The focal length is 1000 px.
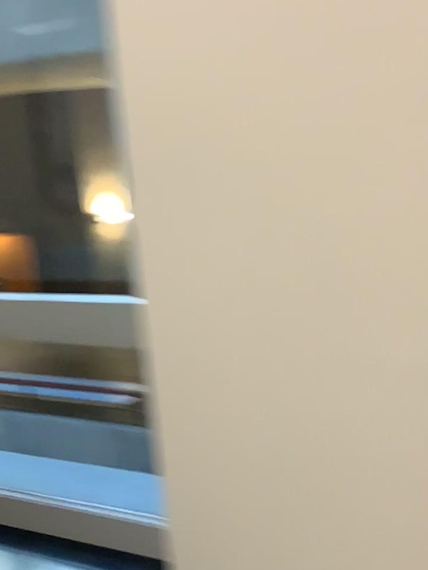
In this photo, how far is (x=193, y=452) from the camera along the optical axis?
2276 millimetres

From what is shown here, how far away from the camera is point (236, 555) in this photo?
2269 mm

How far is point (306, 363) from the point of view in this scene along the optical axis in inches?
81.4

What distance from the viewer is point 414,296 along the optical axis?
1.91m

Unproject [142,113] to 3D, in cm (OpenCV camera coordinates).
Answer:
(-15, -36, 216)

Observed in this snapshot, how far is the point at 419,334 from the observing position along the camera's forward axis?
1918 mm

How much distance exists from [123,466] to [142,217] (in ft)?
6.02

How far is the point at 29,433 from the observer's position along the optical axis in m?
4.08

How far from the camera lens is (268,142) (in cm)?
202

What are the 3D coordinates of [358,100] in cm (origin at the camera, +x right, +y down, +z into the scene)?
(27, -34, 190)

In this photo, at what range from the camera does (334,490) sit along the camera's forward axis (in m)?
2.09

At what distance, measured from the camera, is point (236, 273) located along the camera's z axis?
2125mm

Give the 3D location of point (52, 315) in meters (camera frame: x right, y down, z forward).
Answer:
(-0.45, 0.09, 2.74)
